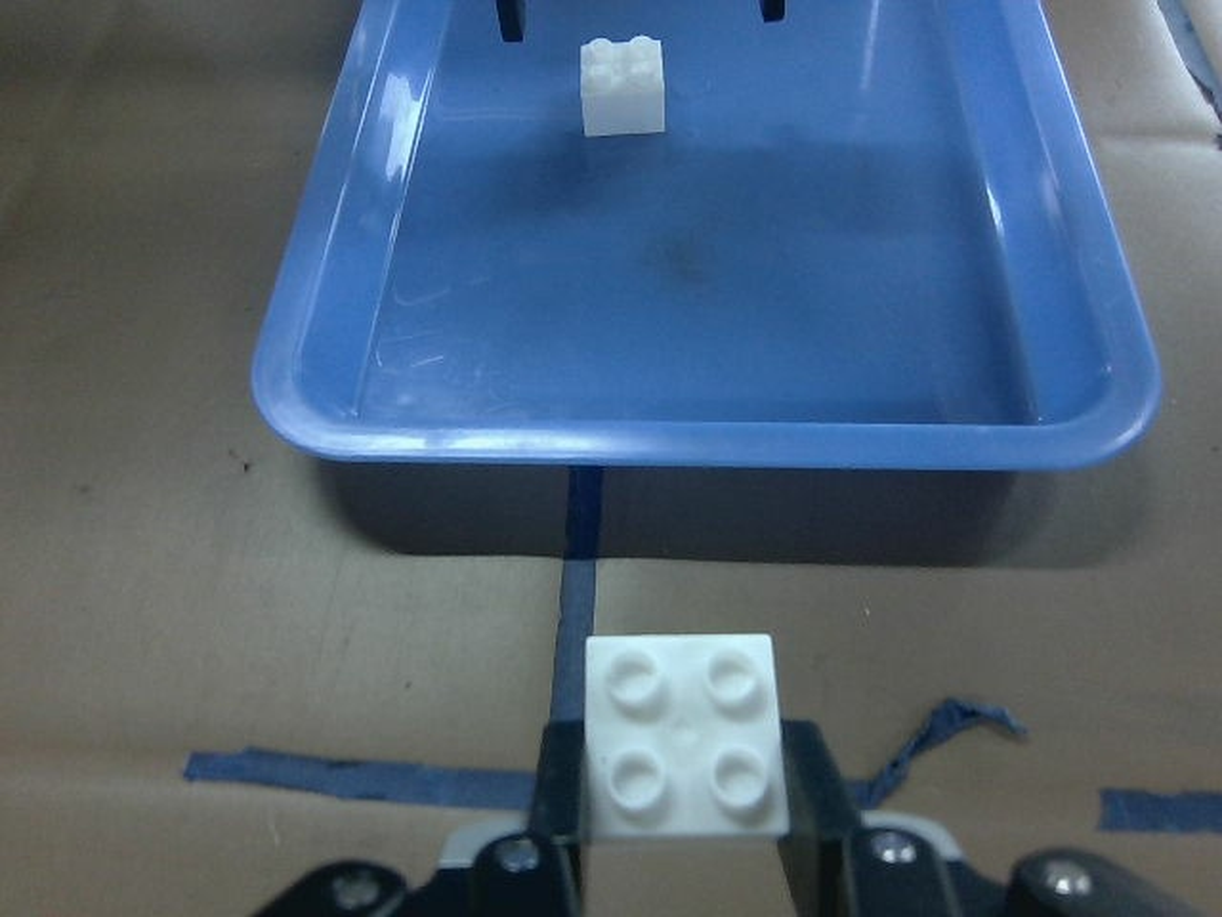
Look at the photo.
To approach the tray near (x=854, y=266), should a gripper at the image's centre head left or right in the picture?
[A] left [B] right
[B]
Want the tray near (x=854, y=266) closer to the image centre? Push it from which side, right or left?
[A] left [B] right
[B]
